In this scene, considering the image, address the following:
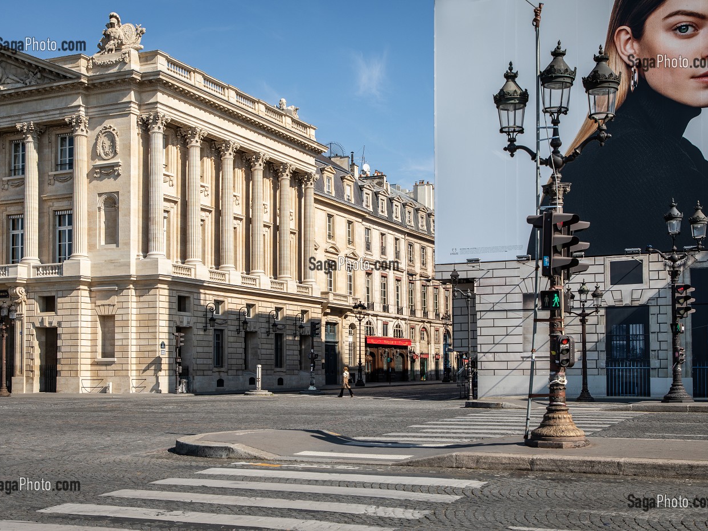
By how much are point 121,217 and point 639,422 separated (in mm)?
36087

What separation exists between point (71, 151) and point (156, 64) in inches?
298

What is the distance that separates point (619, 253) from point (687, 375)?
5.52 m

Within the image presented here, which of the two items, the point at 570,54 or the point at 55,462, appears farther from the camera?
the point at 570,54

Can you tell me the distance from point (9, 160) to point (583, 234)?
36.3 m

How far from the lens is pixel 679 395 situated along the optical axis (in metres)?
28.6

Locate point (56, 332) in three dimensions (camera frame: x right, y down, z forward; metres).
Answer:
(-17.50, 3.92, 51.46)

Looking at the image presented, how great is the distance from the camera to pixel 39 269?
51269mm

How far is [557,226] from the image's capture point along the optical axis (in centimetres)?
1355

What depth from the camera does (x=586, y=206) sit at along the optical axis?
3648 cm

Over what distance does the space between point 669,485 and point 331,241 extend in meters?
64.5

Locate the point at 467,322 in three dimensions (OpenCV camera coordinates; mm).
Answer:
(5727, 2871, 44129)

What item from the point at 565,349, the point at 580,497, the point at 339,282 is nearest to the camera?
the point at 580,497

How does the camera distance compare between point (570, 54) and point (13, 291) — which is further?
point (13, 291)

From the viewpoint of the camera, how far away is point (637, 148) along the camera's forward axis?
3595 cm

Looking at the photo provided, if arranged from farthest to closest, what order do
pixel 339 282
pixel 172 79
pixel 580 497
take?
pixel 339 282 → pixel 172 79 → pixel 580 497

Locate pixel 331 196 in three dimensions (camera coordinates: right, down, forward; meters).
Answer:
(-1.94, -5.95, 75.56)

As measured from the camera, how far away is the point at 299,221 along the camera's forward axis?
67.9m

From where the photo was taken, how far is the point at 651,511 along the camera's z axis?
938 cm

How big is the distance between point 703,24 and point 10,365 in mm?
41543

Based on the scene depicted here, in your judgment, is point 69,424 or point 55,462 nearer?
point 55,462

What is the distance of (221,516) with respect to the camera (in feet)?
30.1

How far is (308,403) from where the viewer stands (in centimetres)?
3534
